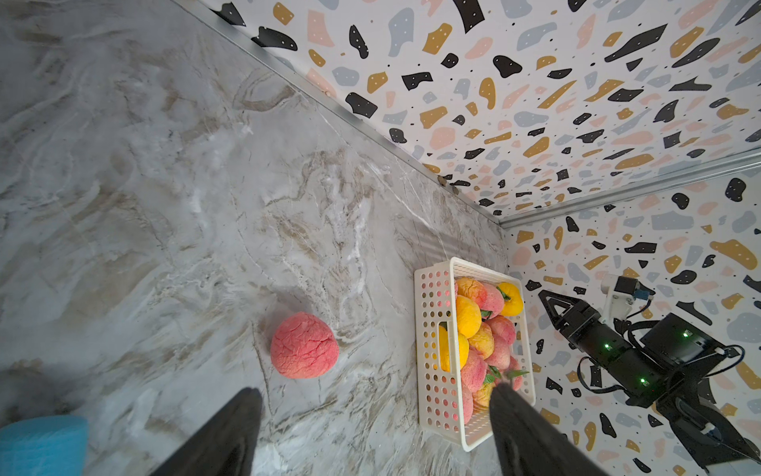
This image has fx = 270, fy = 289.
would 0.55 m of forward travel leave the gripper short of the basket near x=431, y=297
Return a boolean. False
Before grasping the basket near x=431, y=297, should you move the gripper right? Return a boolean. True
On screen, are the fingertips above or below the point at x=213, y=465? Above
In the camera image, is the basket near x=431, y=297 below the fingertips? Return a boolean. False
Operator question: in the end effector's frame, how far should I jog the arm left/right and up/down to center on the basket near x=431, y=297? 0.090 m to the right; 0.173 m down
